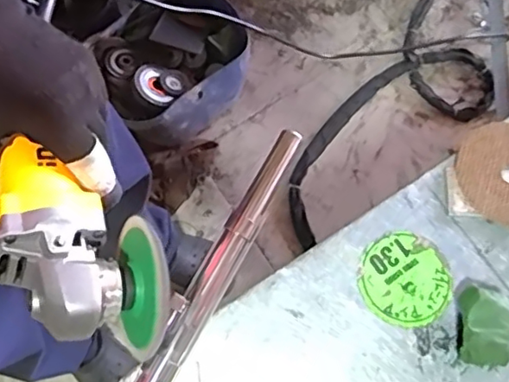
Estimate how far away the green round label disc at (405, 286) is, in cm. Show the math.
Endpoints: (406, 231), (406, 329)
True size ≈ 7.1 cm
Size in pixels = 329 - 231 = 98 px
Focal length ≈ 590 px
Distance from the camera = focal length · true size / size in pixels = 590 · 7.1 / 98 = 42.7 cm
